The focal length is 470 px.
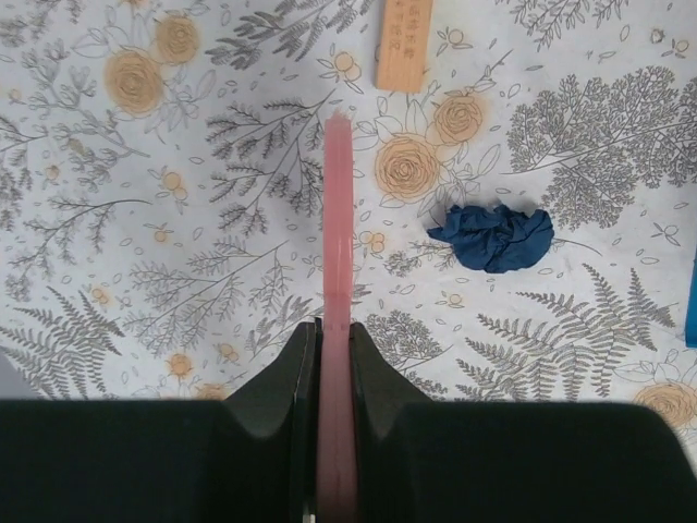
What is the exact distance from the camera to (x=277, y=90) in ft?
0.93

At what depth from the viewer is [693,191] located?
0.27 m

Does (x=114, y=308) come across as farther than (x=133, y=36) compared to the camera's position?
Yes

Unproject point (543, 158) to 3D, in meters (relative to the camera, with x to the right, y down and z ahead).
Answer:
(0.114, -0.060, 0.274)

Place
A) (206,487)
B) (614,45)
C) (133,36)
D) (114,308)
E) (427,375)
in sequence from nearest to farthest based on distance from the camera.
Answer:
(206,487)
(614,45)
(133,36)
(427,375)
(114,308)

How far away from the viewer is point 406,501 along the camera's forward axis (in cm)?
3.0

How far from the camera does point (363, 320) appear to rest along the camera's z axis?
1.076ft

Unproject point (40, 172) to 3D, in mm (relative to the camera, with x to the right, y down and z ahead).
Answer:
(-221, -64, 330)

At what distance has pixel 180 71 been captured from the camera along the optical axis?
0.29 metres

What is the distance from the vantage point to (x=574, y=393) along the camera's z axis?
323mm

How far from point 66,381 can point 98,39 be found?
278 millimetres

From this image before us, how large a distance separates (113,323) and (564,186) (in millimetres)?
338

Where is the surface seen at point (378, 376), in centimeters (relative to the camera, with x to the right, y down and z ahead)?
(0.6, 2.3, 9.5)

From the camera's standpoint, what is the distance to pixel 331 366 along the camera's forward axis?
4.34 inches

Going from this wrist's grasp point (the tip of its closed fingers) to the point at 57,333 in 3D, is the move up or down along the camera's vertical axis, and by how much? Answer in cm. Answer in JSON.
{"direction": "down", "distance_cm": 3.9}

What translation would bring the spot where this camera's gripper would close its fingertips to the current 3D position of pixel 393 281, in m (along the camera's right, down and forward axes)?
(0.034, -0.007, 0.167)

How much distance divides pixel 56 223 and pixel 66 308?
71 millimetres

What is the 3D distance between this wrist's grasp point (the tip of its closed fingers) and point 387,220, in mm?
162

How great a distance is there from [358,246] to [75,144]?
207 millimetres

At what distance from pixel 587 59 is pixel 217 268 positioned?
263 millimetres

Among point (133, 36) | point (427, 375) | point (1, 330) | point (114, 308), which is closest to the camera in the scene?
point (133, 36)

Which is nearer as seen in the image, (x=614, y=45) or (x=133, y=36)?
(x=614, y=45)

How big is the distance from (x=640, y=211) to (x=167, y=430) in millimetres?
308

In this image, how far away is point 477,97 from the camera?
26.9 centimetres

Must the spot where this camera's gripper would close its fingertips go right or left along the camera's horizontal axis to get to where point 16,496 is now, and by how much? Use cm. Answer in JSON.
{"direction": "left", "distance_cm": 1.8}

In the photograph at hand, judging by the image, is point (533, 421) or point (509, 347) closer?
point (533, 421)

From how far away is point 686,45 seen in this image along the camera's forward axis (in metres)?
0.24
